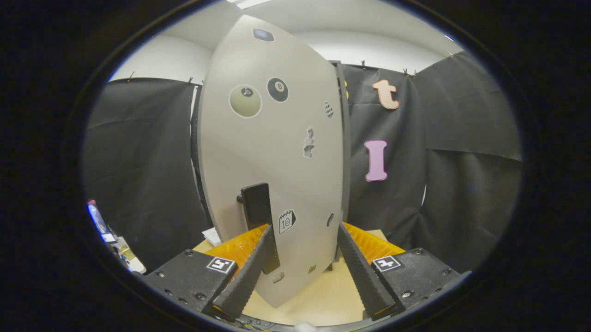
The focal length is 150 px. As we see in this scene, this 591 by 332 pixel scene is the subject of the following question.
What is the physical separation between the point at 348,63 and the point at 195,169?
1.547 m

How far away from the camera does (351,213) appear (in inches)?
40.04

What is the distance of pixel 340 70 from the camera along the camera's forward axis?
0.362m

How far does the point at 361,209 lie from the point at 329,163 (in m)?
0.813

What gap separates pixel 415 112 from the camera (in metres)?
0.799

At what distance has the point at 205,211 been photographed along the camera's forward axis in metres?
1.050

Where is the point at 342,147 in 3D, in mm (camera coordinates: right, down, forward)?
(119, -80, 411)

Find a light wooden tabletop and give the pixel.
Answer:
[323,294]

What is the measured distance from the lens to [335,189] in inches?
15.93

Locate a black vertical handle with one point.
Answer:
(258, 216)

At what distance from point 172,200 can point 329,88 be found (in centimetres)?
120.4

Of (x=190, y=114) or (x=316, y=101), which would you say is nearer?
(x=316, y=101)

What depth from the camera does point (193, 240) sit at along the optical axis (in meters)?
0.878

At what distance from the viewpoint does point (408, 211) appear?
955mm

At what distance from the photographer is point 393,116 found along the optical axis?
839mm

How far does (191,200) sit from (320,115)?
1.171 m

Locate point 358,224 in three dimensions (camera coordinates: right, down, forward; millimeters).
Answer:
(446, 465, 1036)

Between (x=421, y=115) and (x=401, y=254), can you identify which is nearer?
(x=401, y=254)

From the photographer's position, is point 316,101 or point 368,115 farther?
point 368,115
